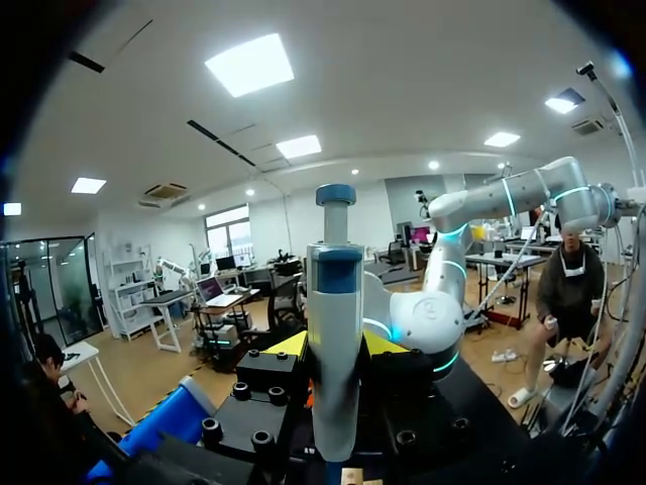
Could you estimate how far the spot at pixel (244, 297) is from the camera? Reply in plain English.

The camera is separated from the spot at pixel (244, 297) by 2041 millimetres.

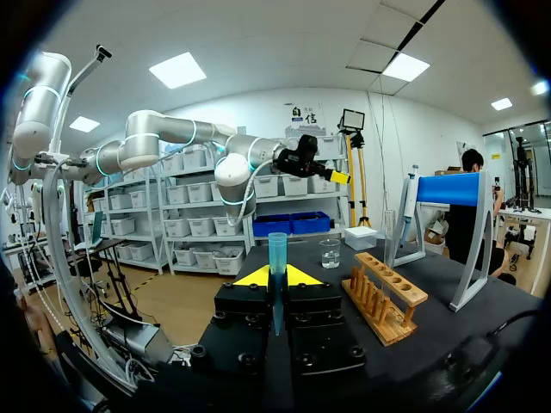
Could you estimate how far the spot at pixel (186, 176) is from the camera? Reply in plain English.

The camera is separated from the spot at pixel (186, 176) by 2316 millimetres.

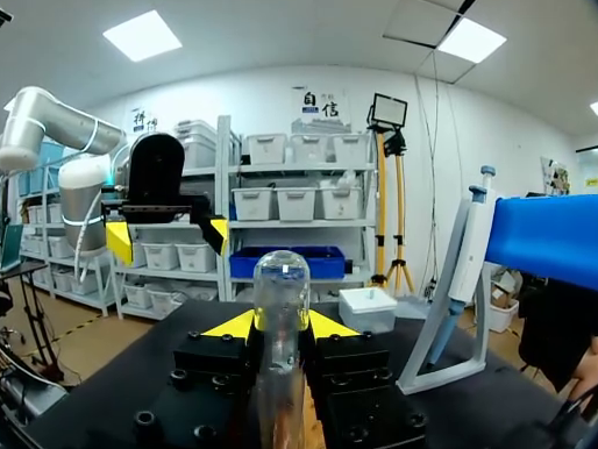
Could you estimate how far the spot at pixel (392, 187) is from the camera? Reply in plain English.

The camera is separated from the spot at pixel (392, 187) by 2250 millimetres.

